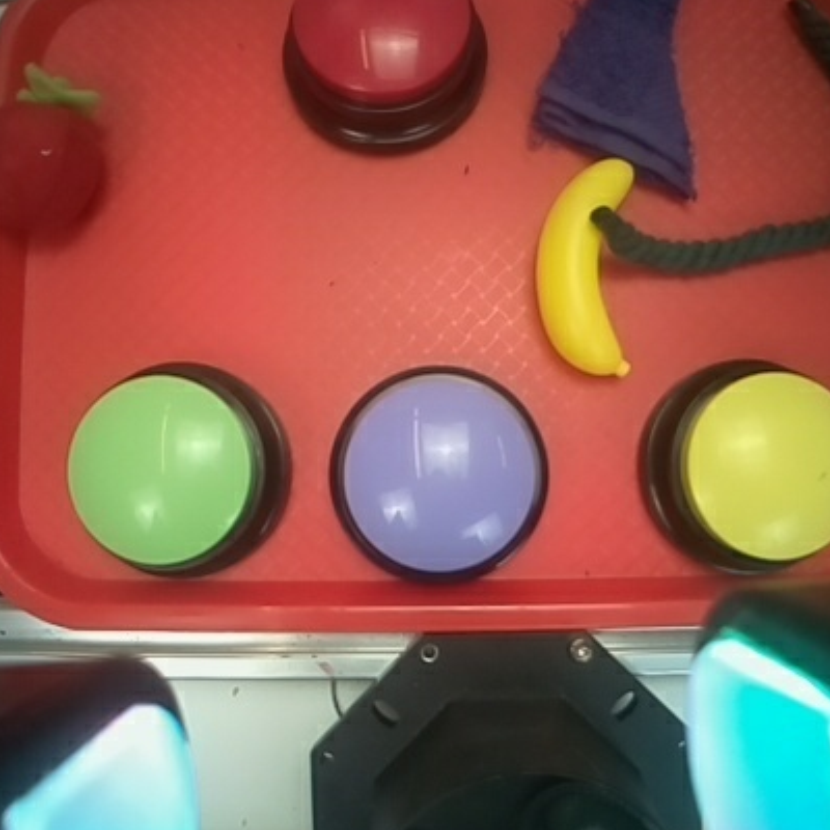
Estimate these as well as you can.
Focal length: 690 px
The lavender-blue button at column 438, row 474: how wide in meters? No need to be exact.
0.08m.

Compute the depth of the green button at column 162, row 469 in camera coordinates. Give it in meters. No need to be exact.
0.25m.

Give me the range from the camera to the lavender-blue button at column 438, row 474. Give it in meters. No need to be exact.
0.25m.

